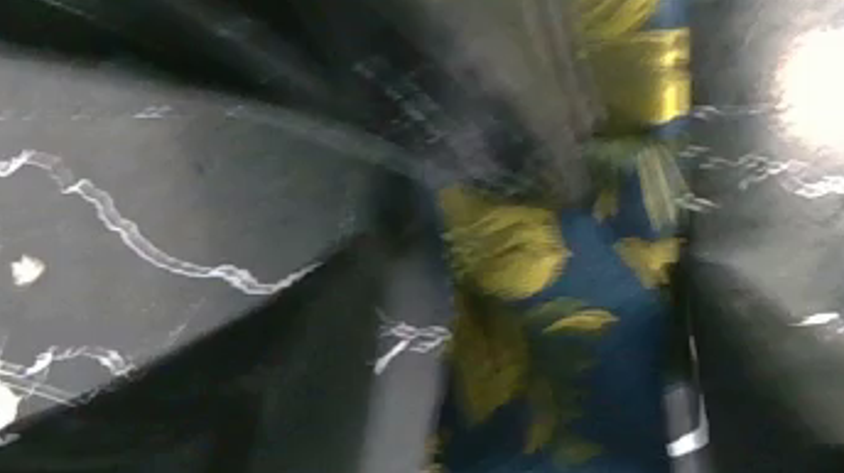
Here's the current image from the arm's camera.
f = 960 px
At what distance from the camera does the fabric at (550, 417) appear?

~121 millimetres

